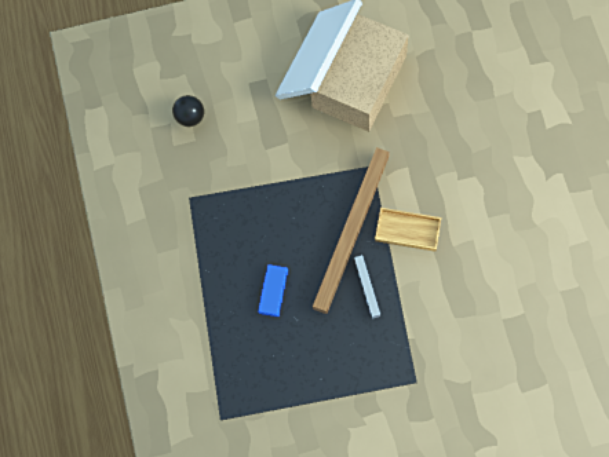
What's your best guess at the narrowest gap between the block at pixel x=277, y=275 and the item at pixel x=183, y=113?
22.1 centimeters

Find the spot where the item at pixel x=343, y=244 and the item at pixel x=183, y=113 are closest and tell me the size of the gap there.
23.6 centimeters

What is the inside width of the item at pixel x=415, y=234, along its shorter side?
4.0 centimeters

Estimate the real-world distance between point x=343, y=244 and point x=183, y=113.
27.8 centimeters

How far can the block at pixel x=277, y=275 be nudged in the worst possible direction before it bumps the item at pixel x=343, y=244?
4.3 centimeters

